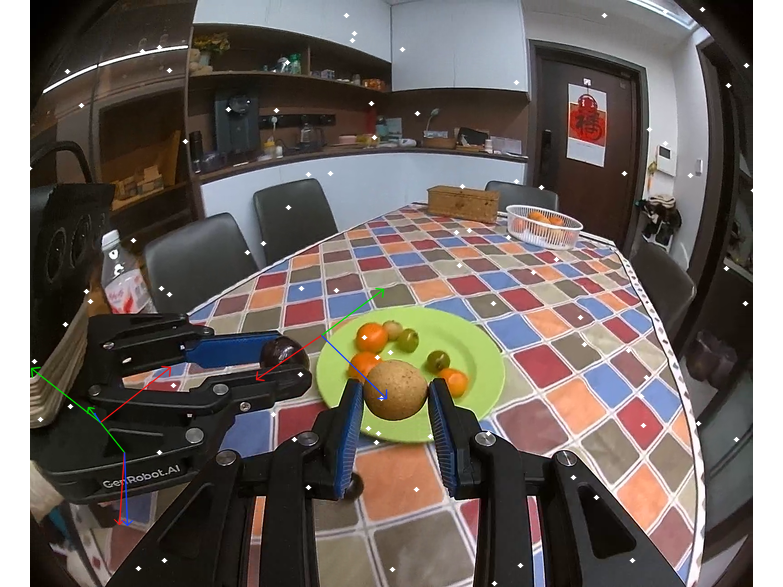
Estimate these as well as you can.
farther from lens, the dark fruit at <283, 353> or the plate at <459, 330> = The plate
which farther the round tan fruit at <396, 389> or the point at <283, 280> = The point at <283, 280>
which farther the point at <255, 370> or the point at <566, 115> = The point at <566, 115>
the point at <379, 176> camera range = 1676 mm
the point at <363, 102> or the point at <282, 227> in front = The point at <282, 227>
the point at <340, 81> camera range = 1328 mm
